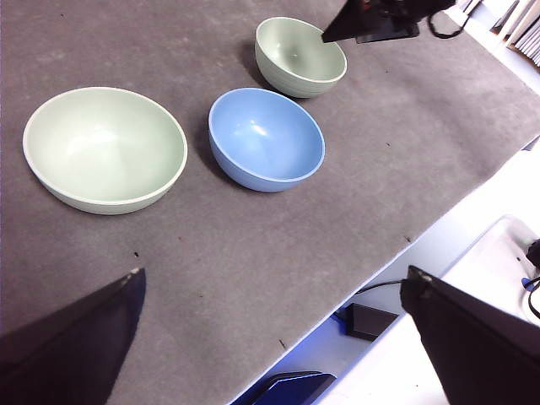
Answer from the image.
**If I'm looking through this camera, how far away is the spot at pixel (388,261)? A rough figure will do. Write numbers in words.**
Eighteen inches.

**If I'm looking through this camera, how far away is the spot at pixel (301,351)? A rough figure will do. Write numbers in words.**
Three inches.

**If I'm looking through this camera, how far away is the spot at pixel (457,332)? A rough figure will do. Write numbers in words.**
Four inches.

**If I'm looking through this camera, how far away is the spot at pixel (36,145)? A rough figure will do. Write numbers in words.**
Thirteen inches.

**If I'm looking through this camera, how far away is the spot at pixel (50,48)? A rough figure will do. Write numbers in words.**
Eighteen inches.

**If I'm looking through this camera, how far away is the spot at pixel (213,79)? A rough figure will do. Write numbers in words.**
Twenty-one inches.

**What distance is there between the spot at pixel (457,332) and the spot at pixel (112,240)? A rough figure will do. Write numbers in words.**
Thirteen inches.

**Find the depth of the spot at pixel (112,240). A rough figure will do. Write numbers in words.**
Fourteen inches.

